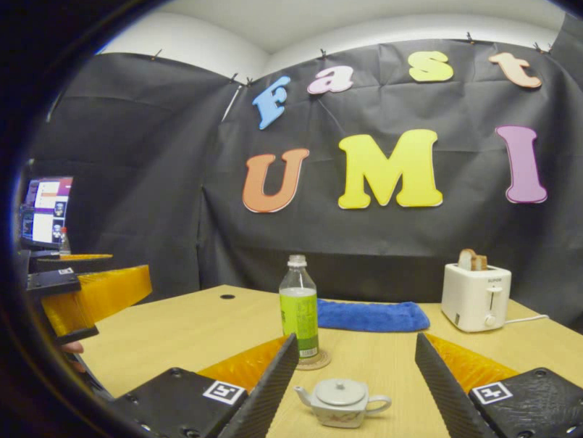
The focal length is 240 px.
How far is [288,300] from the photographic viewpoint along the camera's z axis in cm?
34.8

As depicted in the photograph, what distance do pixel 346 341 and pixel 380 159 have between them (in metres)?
0.666

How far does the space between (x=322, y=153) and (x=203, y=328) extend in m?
0.798

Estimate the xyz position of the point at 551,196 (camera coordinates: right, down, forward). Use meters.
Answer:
(0.759, -0.107, 0.351)

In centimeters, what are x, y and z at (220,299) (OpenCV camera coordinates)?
(-27.4, 31.3, 76.0)

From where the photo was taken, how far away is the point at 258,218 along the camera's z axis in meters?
0.990

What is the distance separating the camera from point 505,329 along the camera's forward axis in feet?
0.979

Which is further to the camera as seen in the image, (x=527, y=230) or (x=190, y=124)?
(x=190, y=124)

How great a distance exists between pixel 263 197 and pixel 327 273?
456 millimetres

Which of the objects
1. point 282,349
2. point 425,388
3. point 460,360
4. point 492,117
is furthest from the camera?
point 492,117

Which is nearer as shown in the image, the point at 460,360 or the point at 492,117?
the point at 460,360

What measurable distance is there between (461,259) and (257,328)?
59.3 cm

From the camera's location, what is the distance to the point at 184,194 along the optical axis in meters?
1.086

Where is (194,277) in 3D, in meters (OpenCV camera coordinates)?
(-0.515, 0.311, 1.072)

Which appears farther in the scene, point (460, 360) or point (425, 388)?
point (425, 388)

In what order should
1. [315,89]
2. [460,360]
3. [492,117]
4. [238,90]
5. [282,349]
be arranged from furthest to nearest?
[238,90], [315,89], [492,117], [282,349], [460,360]

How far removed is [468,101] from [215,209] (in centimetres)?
122.9

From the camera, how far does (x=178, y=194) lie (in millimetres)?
1062

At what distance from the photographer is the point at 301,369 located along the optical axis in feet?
1.051

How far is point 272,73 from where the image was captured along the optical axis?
1.200 meters

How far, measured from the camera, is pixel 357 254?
2.424 feet

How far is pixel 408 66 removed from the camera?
733mm

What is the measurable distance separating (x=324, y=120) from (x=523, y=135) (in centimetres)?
79.0
